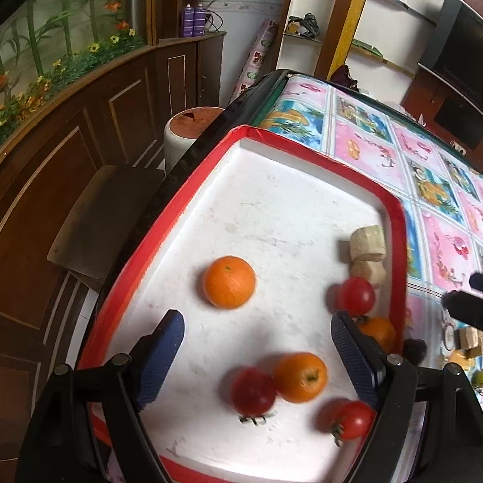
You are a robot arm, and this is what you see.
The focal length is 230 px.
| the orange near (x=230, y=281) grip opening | 3.4 centimeters |
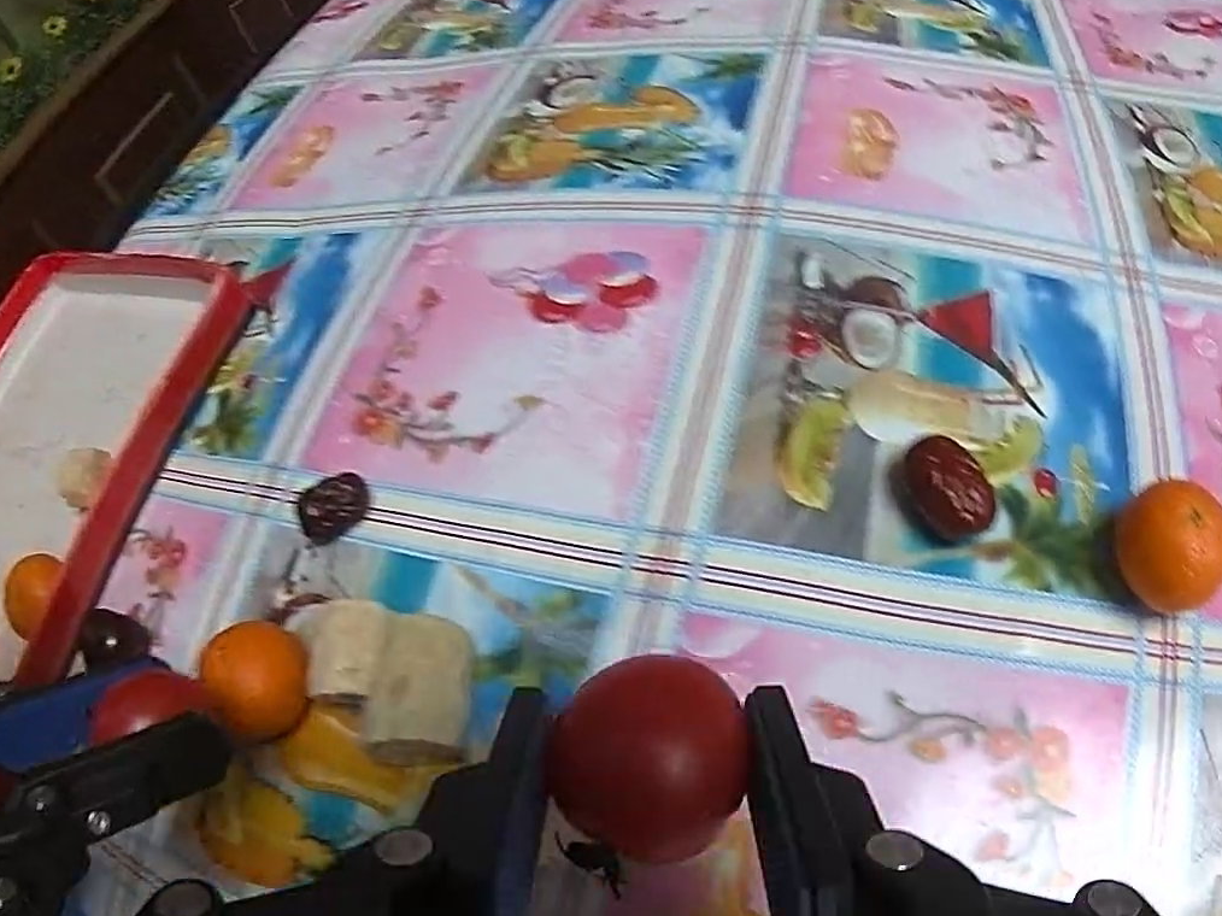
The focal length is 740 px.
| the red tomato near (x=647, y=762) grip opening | 2.9 centimeters |
